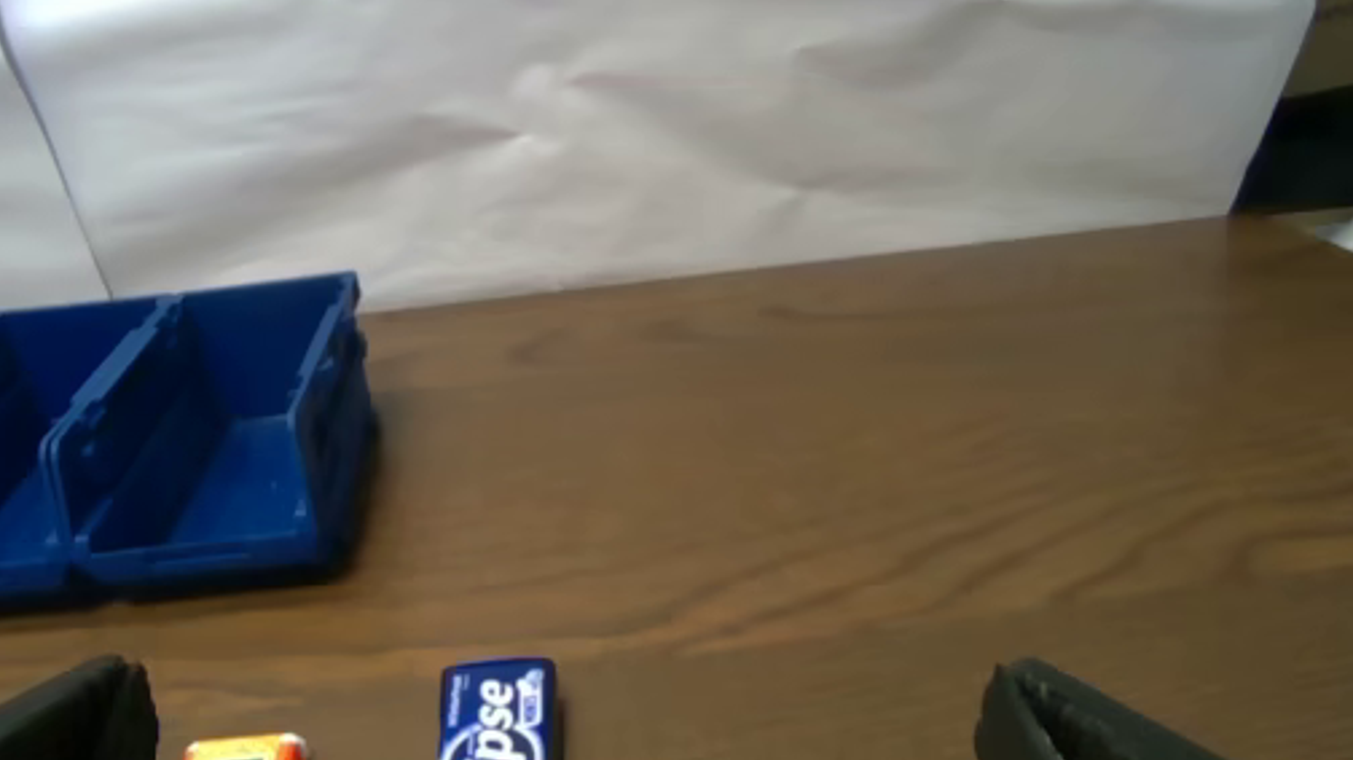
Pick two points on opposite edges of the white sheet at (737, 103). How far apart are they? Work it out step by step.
Physical size ≈ 80.1 cm
Opposite edges: (41, 103), (1273, 103)
Size in pixels = 1273 - 41 = 1232 px
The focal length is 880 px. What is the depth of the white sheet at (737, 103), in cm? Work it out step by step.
Depth = focal length × physical size / size in pixels = 880 × 80.1 / 1232 = 57.2 cm
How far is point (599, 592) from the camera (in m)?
0.357
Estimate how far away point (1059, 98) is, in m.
0.580
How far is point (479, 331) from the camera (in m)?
0.580
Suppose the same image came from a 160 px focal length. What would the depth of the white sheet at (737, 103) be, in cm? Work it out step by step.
Depth = focal length × physical size / size in pixels = 160 × 80.1 / 1232 = 10.4 cm
